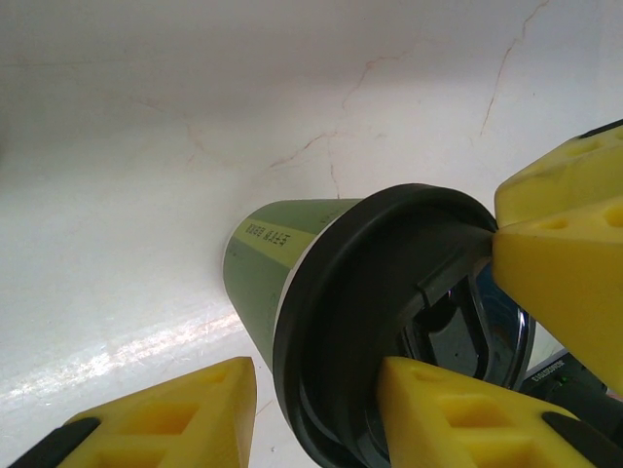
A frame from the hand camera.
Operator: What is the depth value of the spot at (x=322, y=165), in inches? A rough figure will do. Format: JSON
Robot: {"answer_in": 8}
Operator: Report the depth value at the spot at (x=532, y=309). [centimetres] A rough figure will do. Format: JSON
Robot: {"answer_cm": 9}
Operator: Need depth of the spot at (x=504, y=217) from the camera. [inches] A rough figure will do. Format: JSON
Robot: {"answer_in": 5}
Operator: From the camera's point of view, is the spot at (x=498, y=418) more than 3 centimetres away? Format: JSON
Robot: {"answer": true}
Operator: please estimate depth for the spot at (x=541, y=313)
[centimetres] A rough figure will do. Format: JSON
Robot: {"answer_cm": 8}
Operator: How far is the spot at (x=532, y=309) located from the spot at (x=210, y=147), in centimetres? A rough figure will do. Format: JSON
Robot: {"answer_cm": 15}
